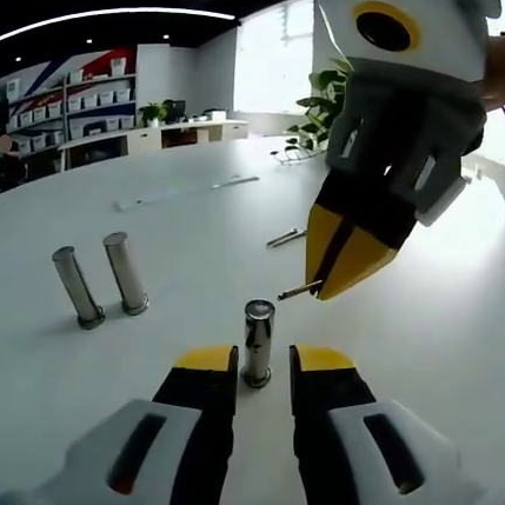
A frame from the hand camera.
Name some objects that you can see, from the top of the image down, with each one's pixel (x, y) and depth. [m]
white storage bin: [118, 66]; 3.576 m
white storage bin: [123, 95]; 3.921 m
white storage bin: [73, 104]; 3.318 m
green potted plant: [321, 108]; 0.671 m
green potted plant: [152, 113]; 2.843 m
silver metal cylinder: [134, 299]; 0.174 m
silver metal cylinder: [90, 313]; 0.155 m
silver metal cylinder: [259, 314]; 0.105 m

